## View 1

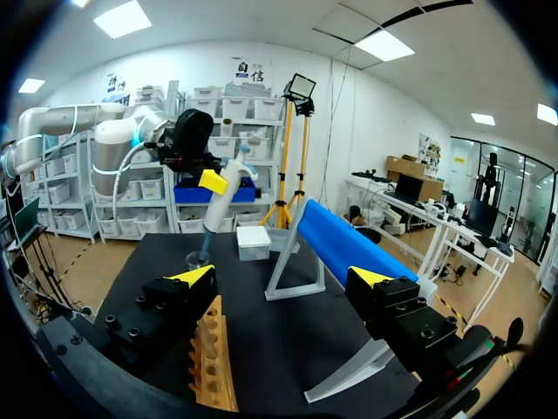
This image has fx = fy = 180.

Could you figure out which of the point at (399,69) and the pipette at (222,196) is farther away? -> The point at (399,69) is further.
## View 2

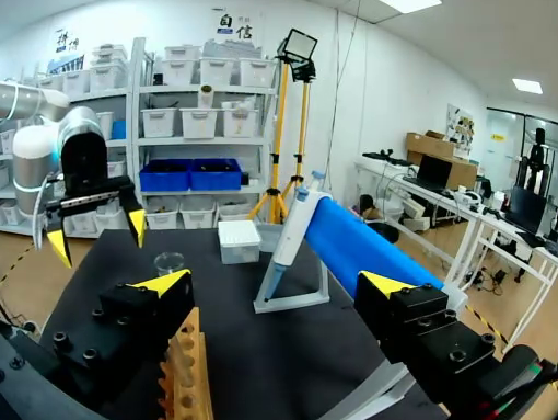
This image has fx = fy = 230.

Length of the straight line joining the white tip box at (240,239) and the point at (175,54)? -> My estimate is 5.6 feet.
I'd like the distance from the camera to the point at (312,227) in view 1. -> 1.1 feet or so.
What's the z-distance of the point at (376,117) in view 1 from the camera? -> 8.6 feet from the camera.
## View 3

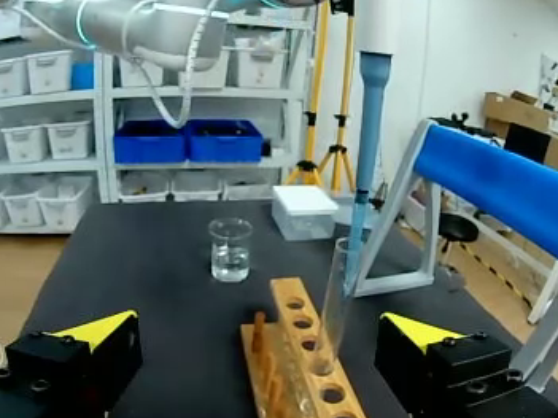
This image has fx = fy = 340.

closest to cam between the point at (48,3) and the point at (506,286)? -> The point at (48,3) is closest.
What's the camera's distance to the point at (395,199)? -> It's 1.5 feet away.
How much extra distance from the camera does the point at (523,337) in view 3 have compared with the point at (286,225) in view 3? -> Around 2.4 feet, I think.
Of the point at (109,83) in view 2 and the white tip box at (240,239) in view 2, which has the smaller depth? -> The white tip box at (240,239) in view 2 is closer to the camera.
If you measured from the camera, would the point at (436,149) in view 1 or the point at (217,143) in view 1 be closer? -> The point at (217,143) in view 1 sits closer.
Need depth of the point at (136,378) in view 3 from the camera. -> Roughly 1.0 feet.
